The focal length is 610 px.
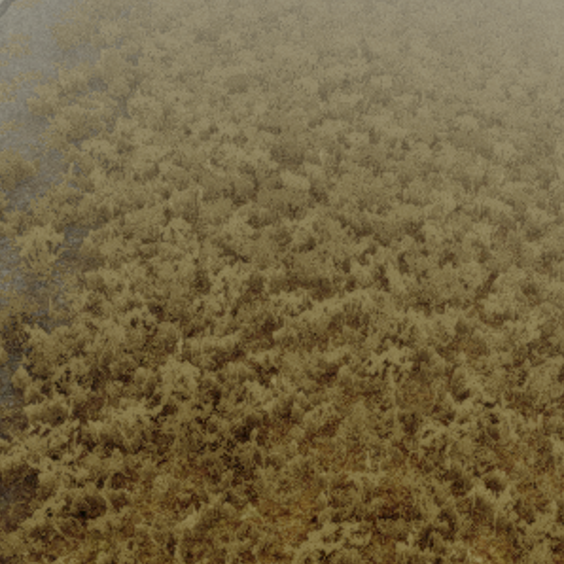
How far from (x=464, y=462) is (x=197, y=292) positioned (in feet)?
14.4

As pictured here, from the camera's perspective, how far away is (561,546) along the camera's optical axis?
639 cm

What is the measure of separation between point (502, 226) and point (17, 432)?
8.04m

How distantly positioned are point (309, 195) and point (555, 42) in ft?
36.2

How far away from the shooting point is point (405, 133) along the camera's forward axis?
12.2m

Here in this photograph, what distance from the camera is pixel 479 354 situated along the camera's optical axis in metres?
8.38

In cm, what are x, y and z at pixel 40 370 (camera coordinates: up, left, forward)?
(-104, 283, 808)

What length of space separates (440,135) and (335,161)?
2516mm

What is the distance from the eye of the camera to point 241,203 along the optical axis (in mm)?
11056

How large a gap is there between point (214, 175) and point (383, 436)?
20.0 feet

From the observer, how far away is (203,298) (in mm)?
8726

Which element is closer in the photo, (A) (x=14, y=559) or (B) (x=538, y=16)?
(A) (x=14, y=559)

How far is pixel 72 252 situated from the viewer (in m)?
9.90

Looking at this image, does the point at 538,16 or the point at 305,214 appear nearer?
the point at 305,214

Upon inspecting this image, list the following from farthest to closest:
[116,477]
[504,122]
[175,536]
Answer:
[504,122]
[116,477]
[175,536]

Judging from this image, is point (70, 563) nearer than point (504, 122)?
Yes

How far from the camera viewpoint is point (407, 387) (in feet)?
26.0

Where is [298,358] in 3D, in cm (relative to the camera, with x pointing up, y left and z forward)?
(-96, -26, 784)

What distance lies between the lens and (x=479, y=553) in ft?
21.0

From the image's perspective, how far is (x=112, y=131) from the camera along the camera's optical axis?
12594mm

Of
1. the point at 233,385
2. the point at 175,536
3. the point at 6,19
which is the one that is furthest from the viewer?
the point at 6,19

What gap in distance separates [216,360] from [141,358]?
3.13 feet

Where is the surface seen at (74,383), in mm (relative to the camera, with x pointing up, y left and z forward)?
(-1173, 2367, 7822)
